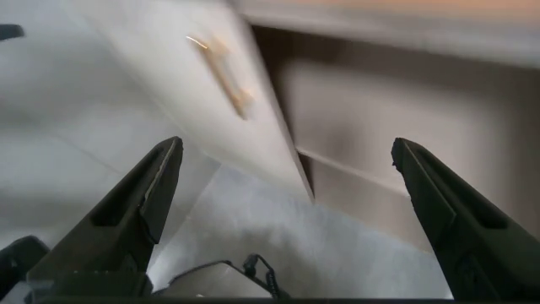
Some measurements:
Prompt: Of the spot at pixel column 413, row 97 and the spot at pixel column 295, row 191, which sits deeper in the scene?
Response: Probably the spot at pixel column 295, row 191.

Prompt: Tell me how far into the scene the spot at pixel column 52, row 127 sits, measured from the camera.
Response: I'd estimate 586 millimeters.

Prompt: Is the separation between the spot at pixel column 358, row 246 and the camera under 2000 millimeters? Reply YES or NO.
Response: YES

